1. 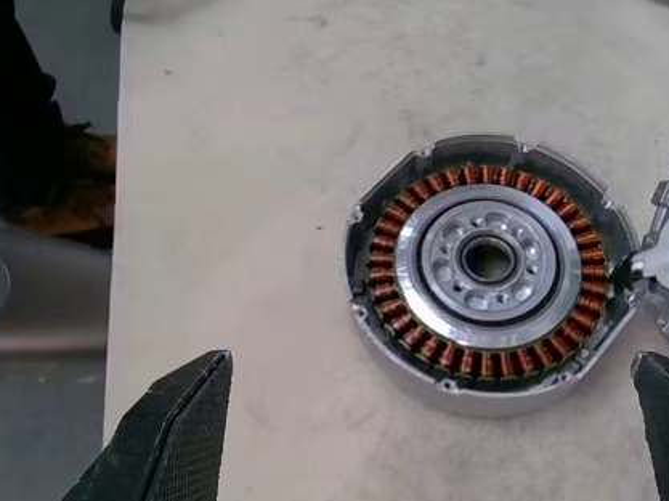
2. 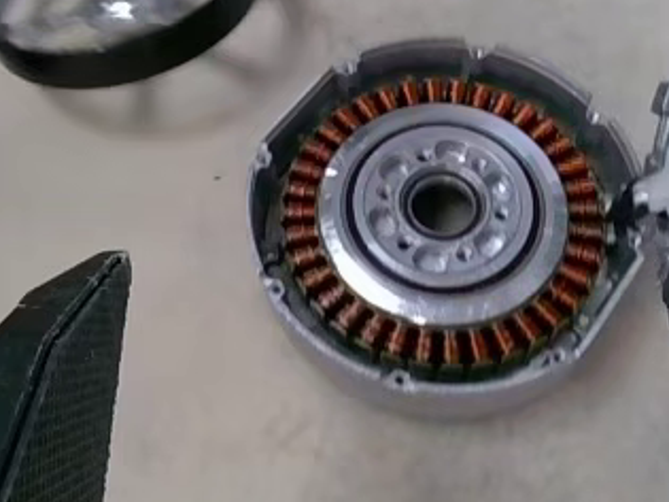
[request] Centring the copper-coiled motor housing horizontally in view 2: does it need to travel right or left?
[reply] Left
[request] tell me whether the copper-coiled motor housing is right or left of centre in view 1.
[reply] Right
